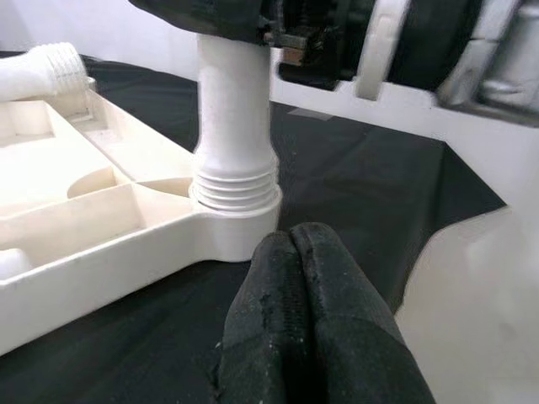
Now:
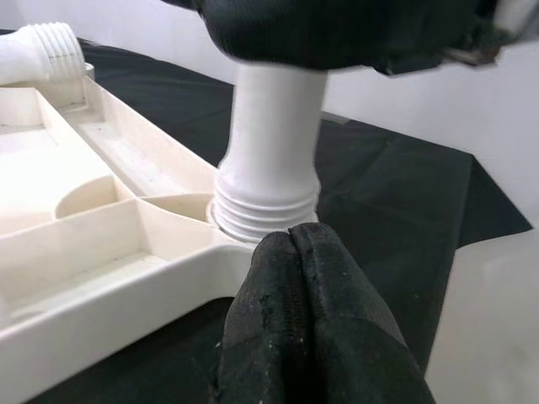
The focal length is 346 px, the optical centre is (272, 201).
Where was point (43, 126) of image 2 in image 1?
[52, 134]
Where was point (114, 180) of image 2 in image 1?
[114, 170]
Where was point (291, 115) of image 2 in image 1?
[248, 104]
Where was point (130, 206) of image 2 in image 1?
[127, 189]
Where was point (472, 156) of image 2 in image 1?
[445, 143]
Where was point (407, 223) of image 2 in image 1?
[374, 201]
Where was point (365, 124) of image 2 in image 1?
[346, 119]
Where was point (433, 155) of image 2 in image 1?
[407, 143]
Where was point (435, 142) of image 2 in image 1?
[411, 132]
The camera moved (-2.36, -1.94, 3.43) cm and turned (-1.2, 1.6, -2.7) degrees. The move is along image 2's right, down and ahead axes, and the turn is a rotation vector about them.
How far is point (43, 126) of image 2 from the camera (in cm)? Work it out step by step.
In image 1: (52, 134)
Lens distortion: small
Corrected for the turn = (52, 134) rotated by (1.2, -1.6, 2.7) degrees = (41, 114)
Shift in y = 114 - 126 = -12 px
Pixels from centre = 114 - 201 = -87 px
Depth = (focal length * move down - pixels from centre * move ahead) / shift = (346 * (-1.94) - (-87) * 3.43) / (-12) = (-671.24 - (-298.41)) / (-12) = -372.83 / (-12) = 31.1 cm
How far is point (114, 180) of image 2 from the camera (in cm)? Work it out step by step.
In image 1: (114, 170)
Lens distortion: small
Corrected for the turn = (114, 170) rotated by (1.2, -1.6, 2.7) degrees = (104, 154)
Shift in y = 154 - 180 = -26 px
Pixels from centre = 154 - 201 = -47 px
Depth = (focal length * move down - pixels from centre * move ahead) / shift = (346 * (-1.94) - (-47) * 3.43) / (-26) = (-671.24 - (-161.21)) / (-26) = -510.03 / (-26) = 19.6 cm
